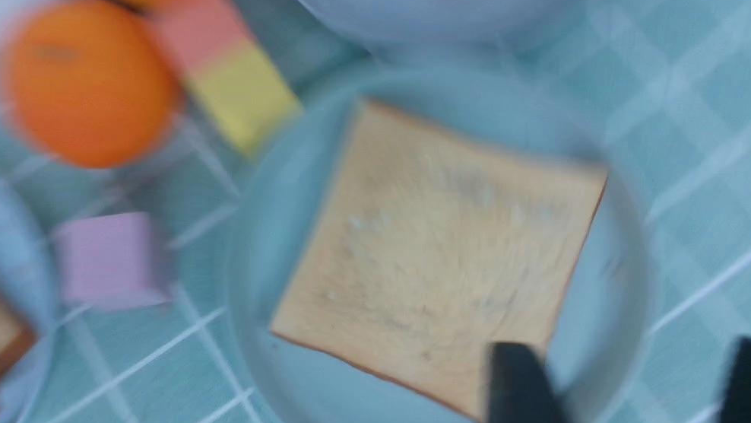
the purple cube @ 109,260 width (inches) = 1.9
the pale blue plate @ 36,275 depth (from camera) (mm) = 328
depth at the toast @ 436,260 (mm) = 274
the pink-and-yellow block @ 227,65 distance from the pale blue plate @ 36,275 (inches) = 5.4
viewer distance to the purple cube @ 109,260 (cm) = 29.3
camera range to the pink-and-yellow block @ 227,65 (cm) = 30.3
